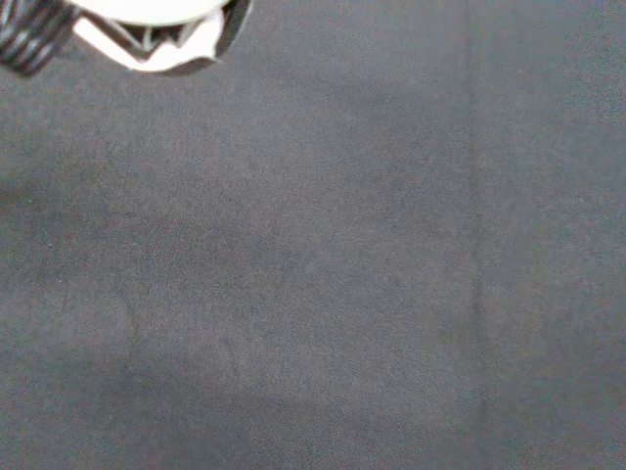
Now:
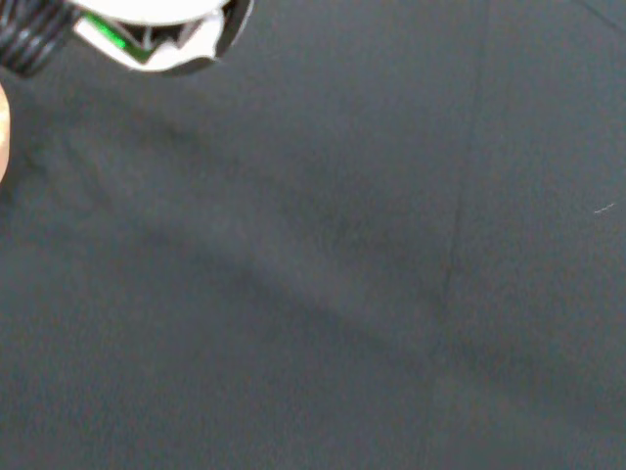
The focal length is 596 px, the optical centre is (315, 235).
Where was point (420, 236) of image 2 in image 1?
[418, 249]
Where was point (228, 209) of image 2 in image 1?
[97, 289]
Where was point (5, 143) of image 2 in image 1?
out of view
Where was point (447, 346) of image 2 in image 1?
[501, 410]
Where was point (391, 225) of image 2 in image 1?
[369, 245]
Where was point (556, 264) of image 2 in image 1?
out of view
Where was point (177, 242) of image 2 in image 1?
[12, 363]
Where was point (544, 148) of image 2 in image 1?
[583, 81]
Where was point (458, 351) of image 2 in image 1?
[521, 414]
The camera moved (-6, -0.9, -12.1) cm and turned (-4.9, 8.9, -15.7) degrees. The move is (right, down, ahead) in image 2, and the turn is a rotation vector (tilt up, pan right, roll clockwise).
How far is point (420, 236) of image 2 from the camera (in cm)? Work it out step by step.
In image 1: (418, 249)
Lens distortion: small
With the camera's turn undone = (418, 249) rotated by (4.9, -8.9, 15.7) degrees = (325, 213)
Shift in x = 325 - 420 = -95 px
Pixels from centre = 325 - 315 = 10 px
Depth = (focal length · move right - pixels from centre · move ahead) / shift = (596 · (-6) - 10 · (-12.1)) / (-95) = (-3576 - (-121)) / (-95) = -3455 / (-95) = 36.4 cm
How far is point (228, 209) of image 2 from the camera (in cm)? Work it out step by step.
In image 1: (97, 289)
Lens distortion: small
With the camera's turn undone = (97, 289) rotated by (4.9, -8.9, 15.7) degrees = (-14, 162)
Shift in x = -14 - 228 = -242 px
Pixels from centre = -14 - 315 = -329 px
Depth = (focal length · move right - pixels from centre · move ahead) / shift = (596 · (-6) - (-329) · (-12.1)) / (-242) = (-3576 - 3980.9) / (-242) = -7556.9 / (-242) = 31.2 cm
